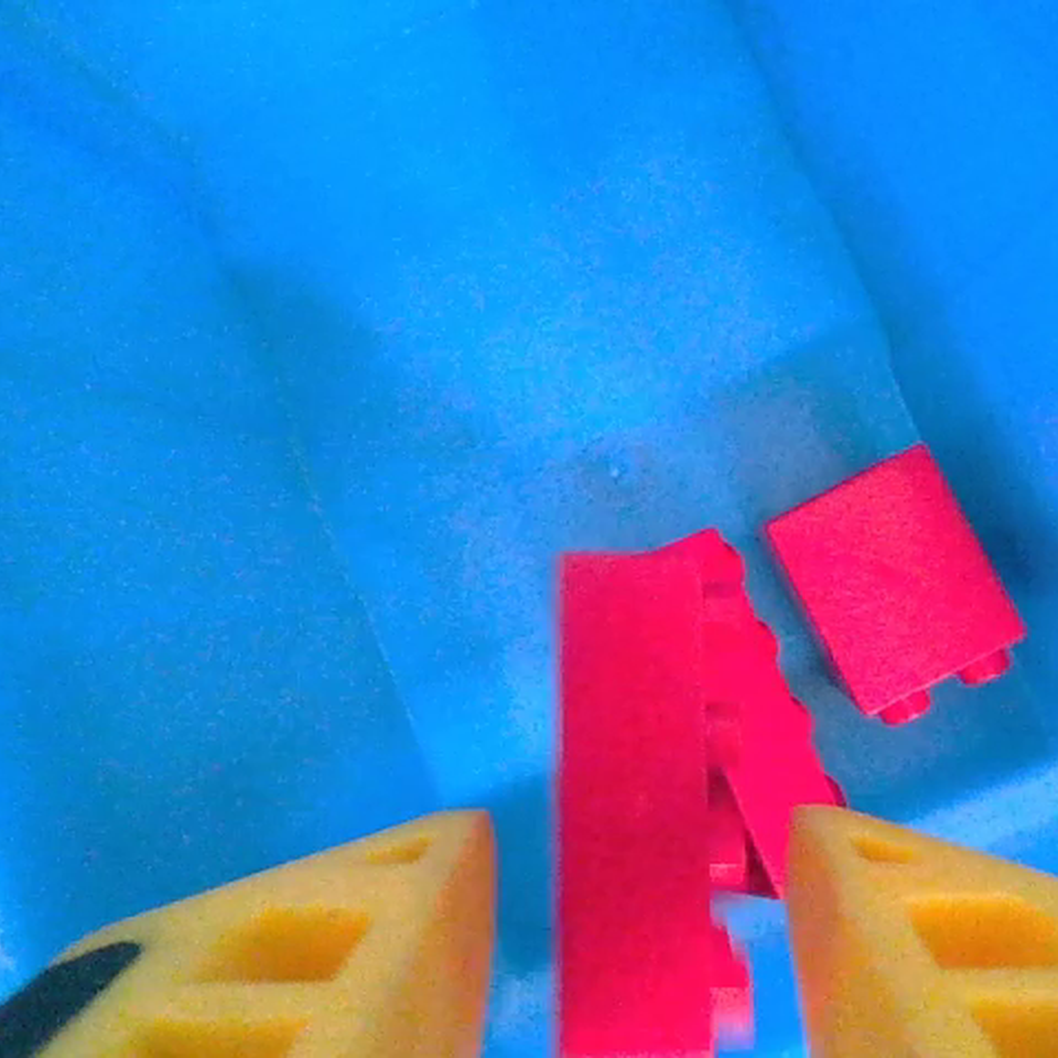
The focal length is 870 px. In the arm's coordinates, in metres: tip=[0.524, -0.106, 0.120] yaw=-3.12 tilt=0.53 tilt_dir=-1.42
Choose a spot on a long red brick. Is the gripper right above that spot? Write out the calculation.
Long red brick: at (631, 750)
Where the gripper would land: (635, 855)
Offset right in the image: about 0.000 m
Offset up in the image: about 0.013 m
Image right, in the arm's axes = (cos(yaw), sin(yaw)) = (cos(-3.12), sin(-3.12)) = (-1.000, -0.022)
Image up, in the arm's axes = (-sin(yaw), cos(yaw)) = (0.022, -1.000)
Move = offset right * image right + offset up * image up = 0.000 * (-1.000, -0.022) + 0.013 * (0.022, -1.000) = (0.000, -0.013) m
Target = tip + move = (0.524, -0.106) + (0.000, -0.013) = (0.524, -0.119) m
Length of the move = sqrt(0.000^2 + (-0.013)^2) = 0.013 m
Lined up (within 0.02 m)? 0.013 < 0.02, so yes
